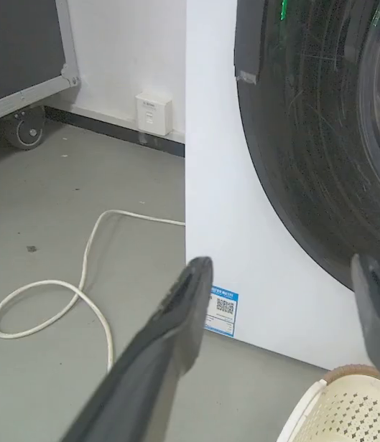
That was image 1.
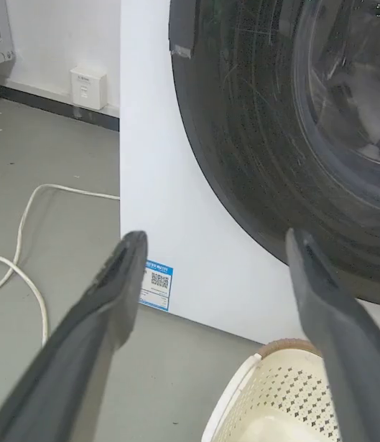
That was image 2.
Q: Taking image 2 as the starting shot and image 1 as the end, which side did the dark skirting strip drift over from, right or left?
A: left
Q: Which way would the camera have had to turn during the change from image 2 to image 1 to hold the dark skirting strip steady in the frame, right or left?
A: right
